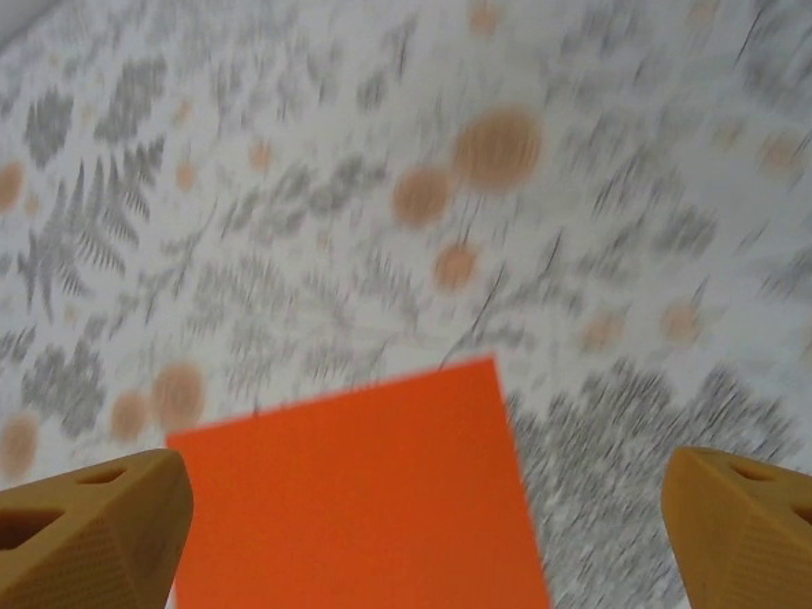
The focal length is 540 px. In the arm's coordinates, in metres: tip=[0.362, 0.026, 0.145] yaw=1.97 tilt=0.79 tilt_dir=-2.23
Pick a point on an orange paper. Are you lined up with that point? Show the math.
Orange paper: pixel (377, 498)
Going straight down, the gripper lands at: (577, 431)
Error right in the image ≈ -0.088 m
Error up in the image ≈ -0.031 m
Image right, in the arm's axes = (cos(yaw), sin(yaw)) = (cos(1.97), sin(1.97)) = (-0.389, 0.921)
Image up, in the arm's axes = (-sin(yaw), cos(yaw)) = (-0.921, -0.389)
Move = error right × image right + error up × image up = -0.088 × (-0.389, 0.921) + (-0.031) × (-0.921, -0.389) = (0.063, -0.069) m
Target = tip + move = (0.362, 0.026) + (0.063, -0.069) = (0.425, -0.043) m
Length of the move = √(0.063² + (-0.069)²) = 0.093 m
Lined up (within 0.02 m)? 0.093 ≥ 0.02, so no
